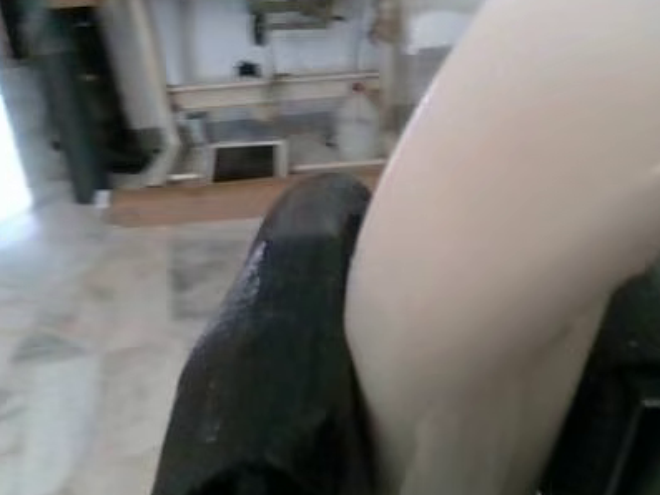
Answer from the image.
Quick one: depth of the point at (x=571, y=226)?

6.1cm

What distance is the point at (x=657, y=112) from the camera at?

5.5cm

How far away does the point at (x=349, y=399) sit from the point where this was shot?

6.0cm

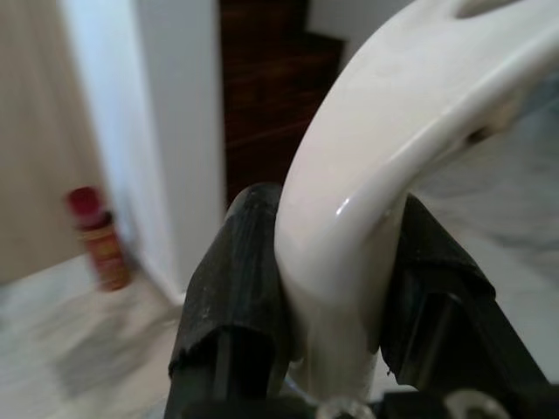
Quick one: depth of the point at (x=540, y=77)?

6.4cm

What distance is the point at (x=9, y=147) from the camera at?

87.3cm

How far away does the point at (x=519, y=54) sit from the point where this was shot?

6.2cm

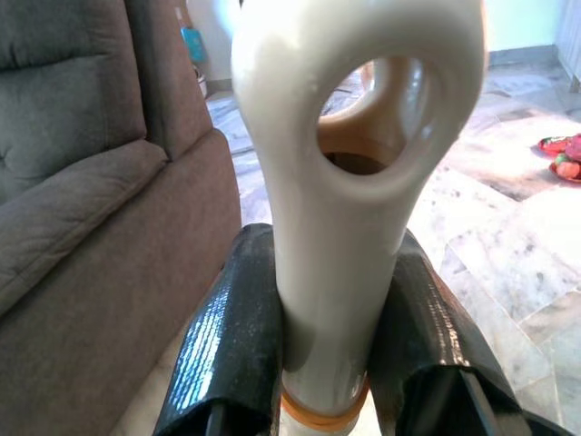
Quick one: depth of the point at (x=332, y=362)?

7.2cm

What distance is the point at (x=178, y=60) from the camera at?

86.0cm

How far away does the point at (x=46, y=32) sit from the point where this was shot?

78.0cm

